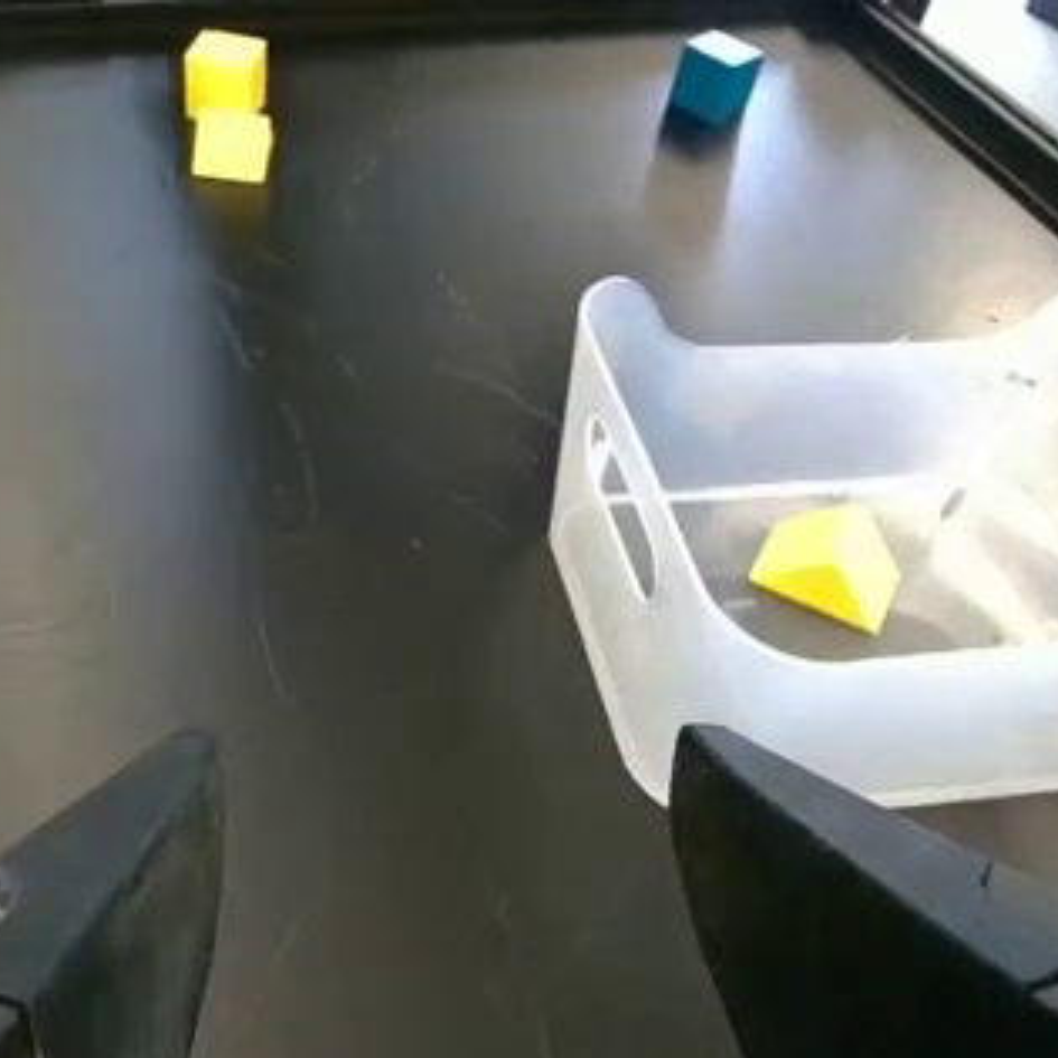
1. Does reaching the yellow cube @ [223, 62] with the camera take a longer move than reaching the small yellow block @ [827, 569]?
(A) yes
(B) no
A
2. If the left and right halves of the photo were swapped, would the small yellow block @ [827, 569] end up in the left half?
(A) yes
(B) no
A
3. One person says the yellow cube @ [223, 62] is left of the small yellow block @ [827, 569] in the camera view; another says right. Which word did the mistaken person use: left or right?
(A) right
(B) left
A
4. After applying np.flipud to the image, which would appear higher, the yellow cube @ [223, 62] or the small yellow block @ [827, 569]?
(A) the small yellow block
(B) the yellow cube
A
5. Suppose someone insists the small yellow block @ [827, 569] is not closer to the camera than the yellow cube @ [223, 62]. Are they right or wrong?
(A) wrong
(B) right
A
